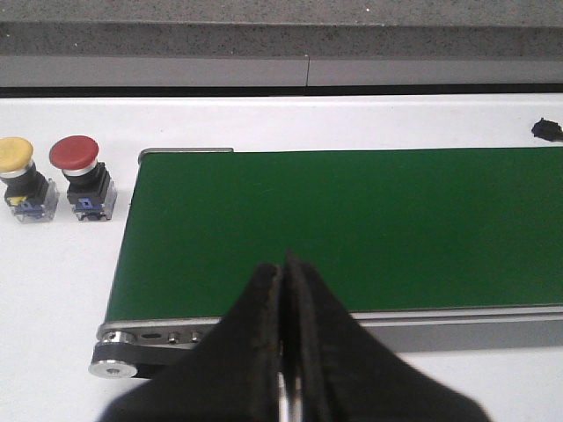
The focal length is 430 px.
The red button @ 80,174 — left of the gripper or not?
yes
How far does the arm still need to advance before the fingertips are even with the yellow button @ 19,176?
24.5 centimetres
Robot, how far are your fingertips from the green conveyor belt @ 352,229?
21.4 centimetres
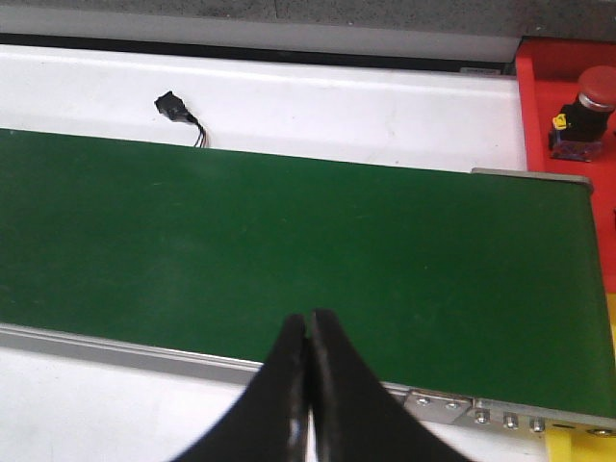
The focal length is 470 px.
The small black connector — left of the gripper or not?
yes
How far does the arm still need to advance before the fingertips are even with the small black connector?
37.0 centimetres
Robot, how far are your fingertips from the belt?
19.6 centimetres
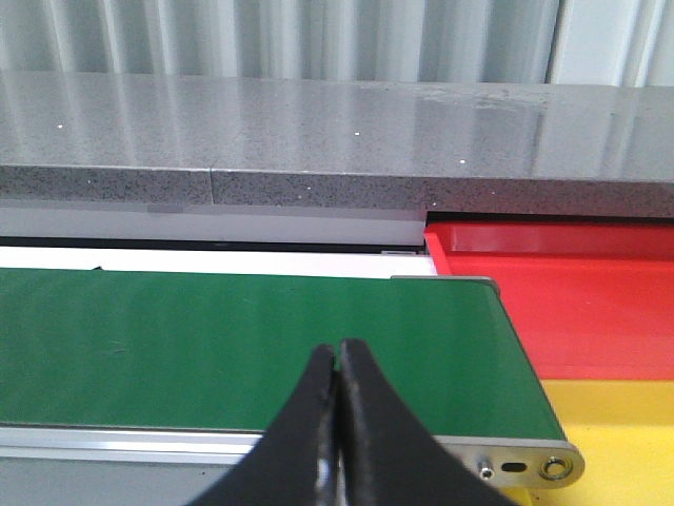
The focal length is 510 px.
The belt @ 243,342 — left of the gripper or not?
yes
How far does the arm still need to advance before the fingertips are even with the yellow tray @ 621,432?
16.7 centimetres
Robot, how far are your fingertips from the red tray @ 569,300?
41.1 centimetres
